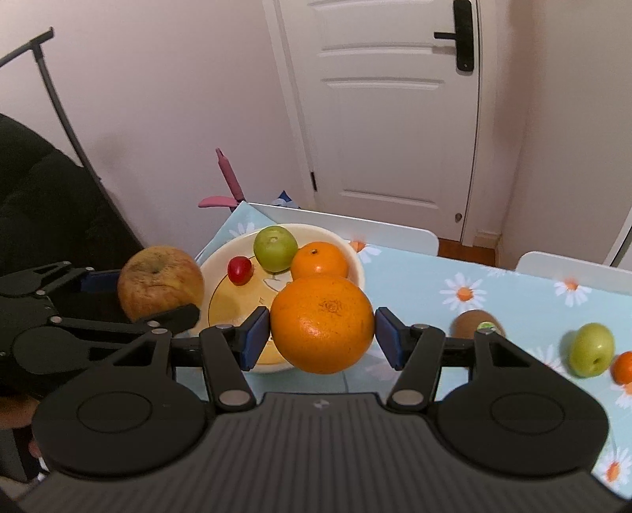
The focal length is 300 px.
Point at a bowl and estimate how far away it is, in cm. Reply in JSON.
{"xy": [356, 263], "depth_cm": 31.3}
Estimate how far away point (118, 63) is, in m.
0.518
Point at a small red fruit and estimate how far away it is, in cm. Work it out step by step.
Pixel: (240, 270)
Edge pixels: (240, 256), (240, 285)
Apparent size = 285 - 256 = 29 px
Physical size ≈ 3.6 cm
Depth = focal length · physical size / apparent size = 300 · 3.6 / 29 = 37.2 cm
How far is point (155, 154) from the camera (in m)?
0.723
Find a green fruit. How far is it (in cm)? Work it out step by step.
Pixel: (275, 249)
Edge pixels: (258, 261), (293, 237)
Apparent size = √((293 - 258)² + (261 - 237)²) = 42 px
Physical size ≈ 5.1 cm
Depth = focal length · physical size / apparent size = 300 · 5.1 / 42 = 36.4 cm
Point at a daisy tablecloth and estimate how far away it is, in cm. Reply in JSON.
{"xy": [514, 300], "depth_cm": 27.6}
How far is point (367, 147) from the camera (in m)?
1.248
